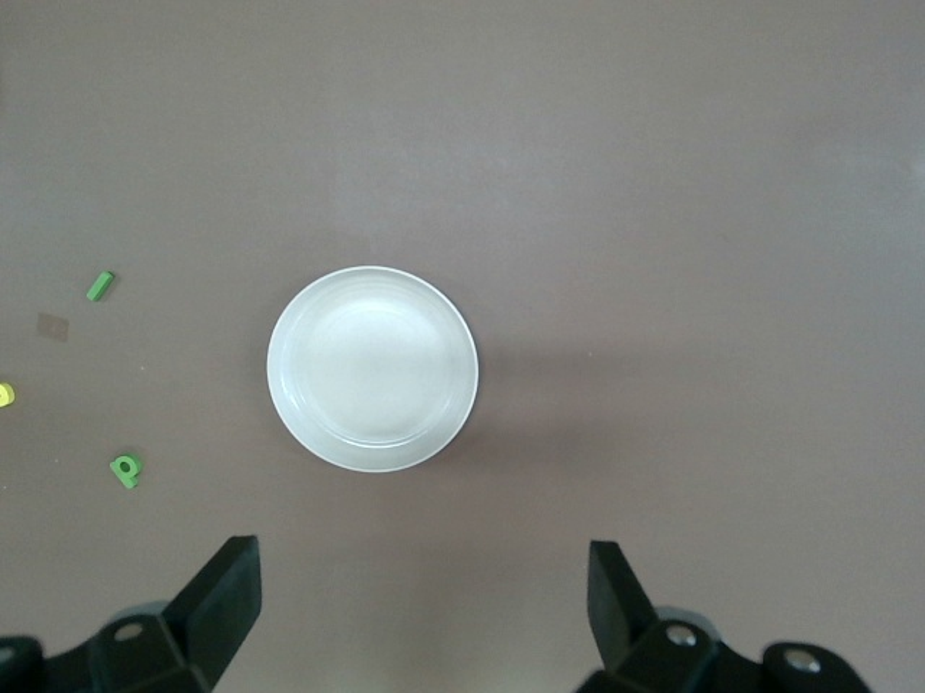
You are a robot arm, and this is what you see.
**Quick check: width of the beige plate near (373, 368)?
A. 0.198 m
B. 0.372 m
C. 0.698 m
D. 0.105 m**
A.

